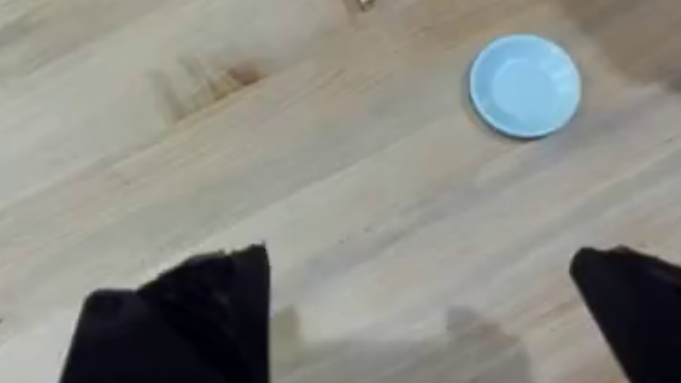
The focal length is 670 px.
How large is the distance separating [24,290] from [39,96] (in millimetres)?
149

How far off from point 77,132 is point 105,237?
0.084m

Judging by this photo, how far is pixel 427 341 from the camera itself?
465 millimetres

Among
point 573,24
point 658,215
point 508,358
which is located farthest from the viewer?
point 573,24

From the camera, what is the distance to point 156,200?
1.569 ft

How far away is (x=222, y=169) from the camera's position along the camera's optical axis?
487 millimetres

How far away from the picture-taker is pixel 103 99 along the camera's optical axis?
0.495 m

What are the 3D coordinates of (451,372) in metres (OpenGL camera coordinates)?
(0.075, -0.124, -0.461)

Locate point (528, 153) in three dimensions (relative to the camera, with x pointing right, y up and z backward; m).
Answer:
(0.135, 0.027, -0.502)

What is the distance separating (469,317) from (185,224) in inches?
8.29

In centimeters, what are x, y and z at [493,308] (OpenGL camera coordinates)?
(10.5, -8.1, -47.3)

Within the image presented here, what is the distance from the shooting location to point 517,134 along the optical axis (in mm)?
494

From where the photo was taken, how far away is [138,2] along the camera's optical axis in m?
0.516

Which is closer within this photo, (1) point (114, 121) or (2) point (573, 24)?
(1) point (114, 121)

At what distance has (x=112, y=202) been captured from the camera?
476 millimetres

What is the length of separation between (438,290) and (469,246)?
3.9 cm

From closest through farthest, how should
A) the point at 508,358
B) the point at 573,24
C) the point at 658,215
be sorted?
the point at 508,358, the point at 658,215, the point at 573,24

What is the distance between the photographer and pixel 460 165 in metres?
0.497

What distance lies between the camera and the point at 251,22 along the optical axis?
517 millimetres

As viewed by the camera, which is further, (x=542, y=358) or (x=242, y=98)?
(x=242, y=98)

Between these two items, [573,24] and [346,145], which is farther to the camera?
[573,24]

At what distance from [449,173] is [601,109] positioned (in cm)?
12.2

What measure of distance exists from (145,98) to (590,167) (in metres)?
0.331
